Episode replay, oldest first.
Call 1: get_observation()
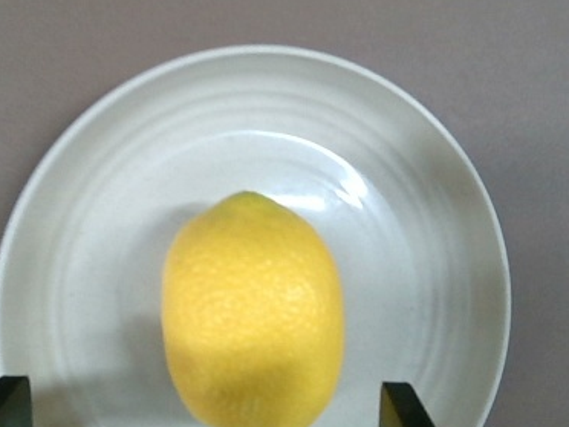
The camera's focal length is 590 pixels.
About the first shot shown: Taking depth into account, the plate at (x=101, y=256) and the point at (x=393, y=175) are 12.1 cm apart.
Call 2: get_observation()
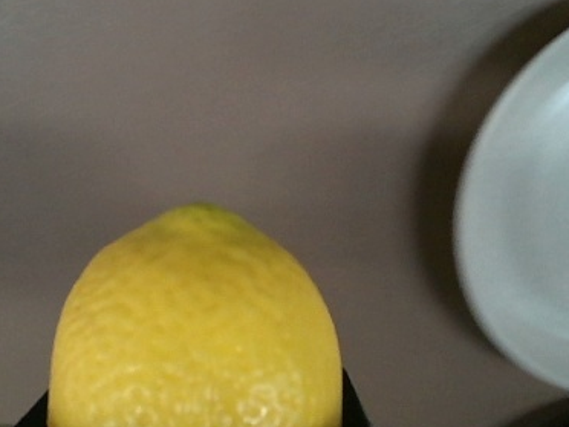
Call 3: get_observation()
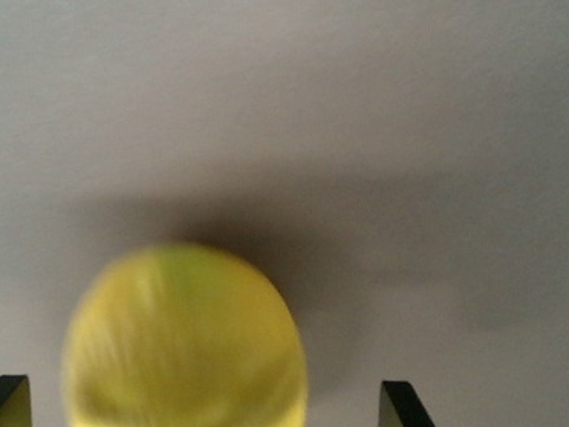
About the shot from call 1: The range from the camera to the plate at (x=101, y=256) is 21.9 cm.
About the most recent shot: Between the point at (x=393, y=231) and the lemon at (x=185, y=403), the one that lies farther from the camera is the point at (x=393, y=231).
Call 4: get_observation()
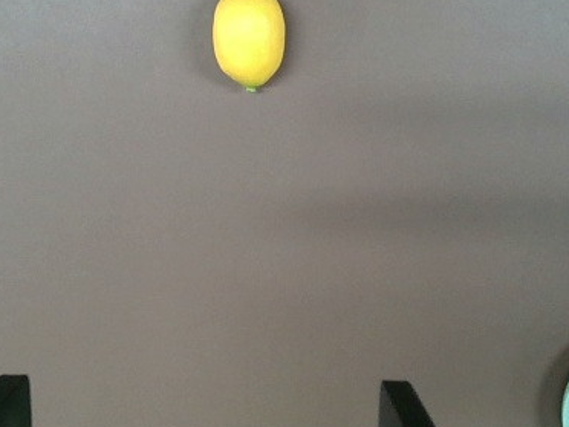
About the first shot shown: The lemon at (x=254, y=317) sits 17.9 cm from the camera.
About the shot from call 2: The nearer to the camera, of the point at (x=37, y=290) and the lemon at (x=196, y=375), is the lemon at (x=196, y=375).
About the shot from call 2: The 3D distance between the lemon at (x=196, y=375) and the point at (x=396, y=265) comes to 20.6 cm.
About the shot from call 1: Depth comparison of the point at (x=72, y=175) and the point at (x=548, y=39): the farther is the point at (x=548, y=39).
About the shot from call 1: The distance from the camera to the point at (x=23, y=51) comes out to 21.6 cm.
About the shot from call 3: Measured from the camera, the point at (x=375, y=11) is 14.0 cm away.
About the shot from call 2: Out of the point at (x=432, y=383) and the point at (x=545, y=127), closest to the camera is the point at (x=545, y=127).
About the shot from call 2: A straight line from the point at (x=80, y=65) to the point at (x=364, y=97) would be 12.8 cm long.
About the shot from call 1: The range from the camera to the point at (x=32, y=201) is 19.6 cm.
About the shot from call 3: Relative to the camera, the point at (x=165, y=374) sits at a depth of 13.3 cm.
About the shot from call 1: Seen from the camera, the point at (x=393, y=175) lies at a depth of 24.6 cm.
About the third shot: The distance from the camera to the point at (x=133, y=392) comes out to 13.3 cm.
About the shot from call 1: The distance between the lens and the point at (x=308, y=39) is 24.7 cm.
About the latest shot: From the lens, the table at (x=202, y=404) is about 64.9 cm away.
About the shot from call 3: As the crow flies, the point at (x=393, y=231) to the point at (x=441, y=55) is 5.2 cm.
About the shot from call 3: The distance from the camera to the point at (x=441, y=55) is 14.5 cm.
